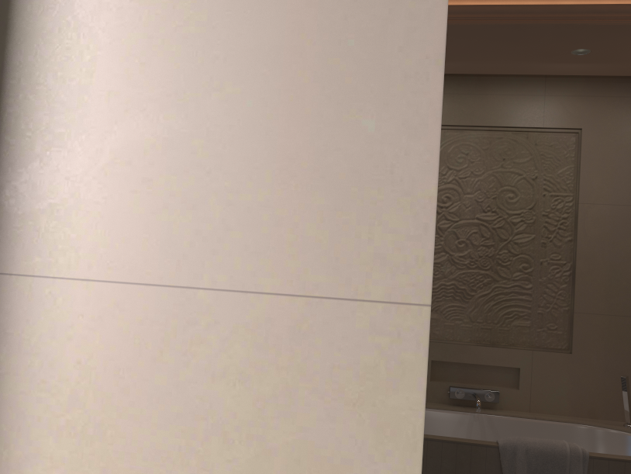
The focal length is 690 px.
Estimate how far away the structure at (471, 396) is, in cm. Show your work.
Edge pixels: (448, 396), (498, 400)
True span ≈ 28.9 cm
Span in the image = sqrt((498 - 448)^2 + (400 - 396)^2) = 50 px
Distance from the camera = focal length * true span / span in the image = 690 * 28.9 / 50 = 398.8 cm
